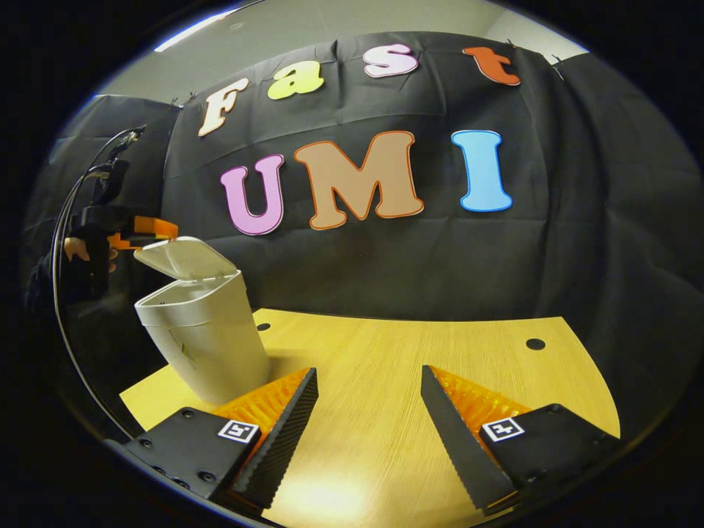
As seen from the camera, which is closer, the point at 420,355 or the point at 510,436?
the point at 510,436

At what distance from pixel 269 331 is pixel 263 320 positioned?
114mm

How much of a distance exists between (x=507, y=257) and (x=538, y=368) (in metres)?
0.401

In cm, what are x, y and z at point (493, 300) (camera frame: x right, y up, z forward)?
(47.0, -12.6, 69.3)

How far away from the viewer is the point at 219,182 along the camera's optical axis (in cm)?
83.9

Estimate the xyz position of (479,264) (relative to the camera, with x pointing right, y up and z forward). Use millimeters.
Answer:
(395, 8, 680)

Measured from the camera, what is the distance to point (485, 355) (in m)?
0.496

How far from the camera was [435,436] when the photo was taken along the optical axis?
0.944ft

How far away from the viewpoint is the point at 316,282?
84.8 cm

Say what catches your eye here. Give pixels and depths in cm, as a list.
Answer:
- garbage bin (205,341): 33.5 cm

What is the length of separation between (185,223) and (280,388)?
3.868ft

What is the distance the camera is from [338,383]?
482 millimetres

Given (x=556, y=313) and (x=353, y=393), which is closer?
(x=353, y=393)

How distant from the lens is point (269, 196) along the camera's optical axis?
797 millimetres

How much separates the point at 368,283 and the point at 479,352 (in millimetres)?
429

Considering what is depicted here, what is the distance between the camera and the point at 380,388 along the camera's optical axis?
44.8 cm

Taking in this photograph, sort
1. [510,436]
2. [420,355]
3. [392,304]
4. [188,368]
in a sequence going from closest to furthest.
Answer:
1. [510,436]
2. [188,368]
3. [420,355]
4. [392,304]

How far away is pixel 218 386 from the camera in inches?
14.25
